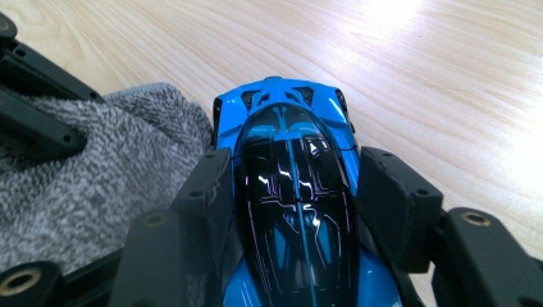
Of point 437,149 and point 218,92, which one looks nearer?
point 437,149

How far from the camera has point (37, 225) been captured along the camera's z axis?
0.304 feet

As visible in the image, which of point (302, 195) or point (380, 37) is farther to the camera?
point (380, 37)

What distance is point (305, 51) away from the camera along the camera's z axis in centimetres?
20.4

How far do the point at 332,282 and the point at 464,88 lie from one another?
16.4 centimetres

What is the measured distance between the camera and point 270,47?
0.685ft

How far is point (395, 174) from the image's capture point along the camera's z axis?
73mm

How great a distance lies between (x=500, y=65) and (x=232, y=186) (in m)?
0.204

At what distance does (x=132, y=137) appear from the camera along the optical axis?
0.111 meters

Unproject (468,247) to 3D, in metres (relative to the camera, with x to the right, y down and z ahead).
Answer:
(0.039, 0.019, 0.054)

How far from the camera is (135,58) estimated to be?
0.682 feet

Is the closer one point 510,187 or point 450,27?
point 510,187

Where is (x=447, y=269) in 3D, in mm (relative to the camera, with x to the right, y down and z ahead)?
(39, 26, 61)

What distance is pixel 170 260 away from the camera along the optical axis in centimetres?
5.2

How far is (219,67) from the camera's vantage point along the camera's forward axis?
0.197 meters

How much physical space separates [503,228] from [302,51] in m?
0.173

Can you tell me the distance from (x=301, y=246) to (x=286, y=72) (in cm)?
14.0
